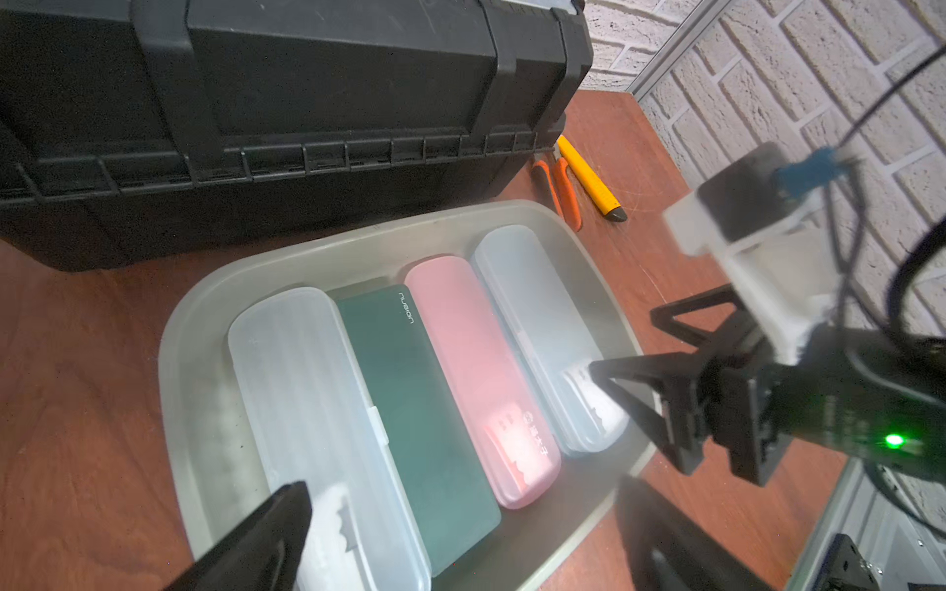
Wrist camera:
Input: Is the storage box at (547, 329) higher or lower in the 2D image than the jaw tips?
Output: Higher.
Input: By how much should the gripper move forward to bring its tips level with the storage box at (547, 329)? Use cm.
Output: 21.8 centimetres.
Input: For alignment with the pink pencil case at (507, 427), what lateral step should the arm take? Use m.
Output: 0.037 metres to the right.
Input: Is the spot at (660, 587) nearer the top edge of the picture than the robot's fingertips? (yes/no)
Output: No.
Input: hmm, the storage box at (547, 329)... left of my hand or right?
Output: Right.
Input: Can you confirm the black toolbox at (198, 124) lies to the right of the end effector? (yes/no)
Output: No.
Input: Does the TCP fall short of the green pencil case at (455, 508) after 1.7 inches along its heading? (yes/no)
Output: Yes.
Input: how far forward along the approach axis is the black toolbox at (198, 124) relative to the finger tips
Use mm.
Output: 120 millimetres.
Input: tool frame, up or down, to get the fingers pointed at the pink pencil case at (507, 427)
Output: Down.
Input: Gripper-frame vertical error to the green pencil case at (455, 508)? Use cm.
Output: 14.8 centimetres down.
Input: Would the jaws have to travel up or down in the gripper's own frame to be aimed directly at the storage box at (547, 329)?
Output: Down.
